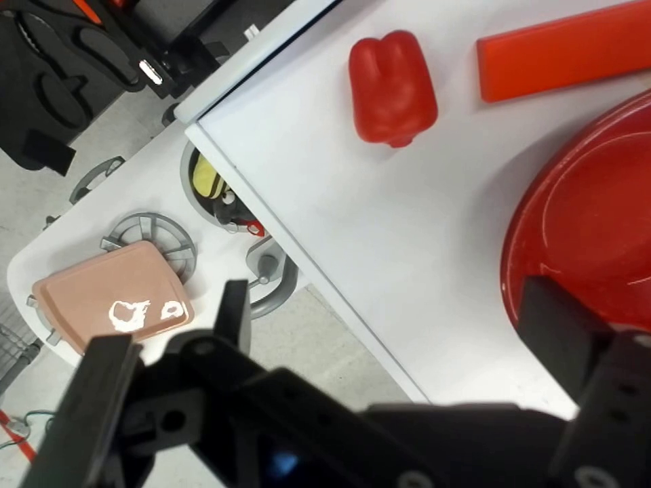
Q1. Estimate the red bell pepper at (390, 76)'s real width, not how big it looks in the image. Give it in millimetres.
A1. 36 mm

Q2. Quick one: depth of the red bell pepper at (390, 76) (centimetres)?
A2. 22.1 cm

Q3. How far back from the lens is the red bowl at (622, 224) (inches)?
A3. 10.1 in

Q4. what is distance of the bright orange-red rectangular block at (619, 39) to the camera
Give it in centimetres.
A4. 22.4 cm

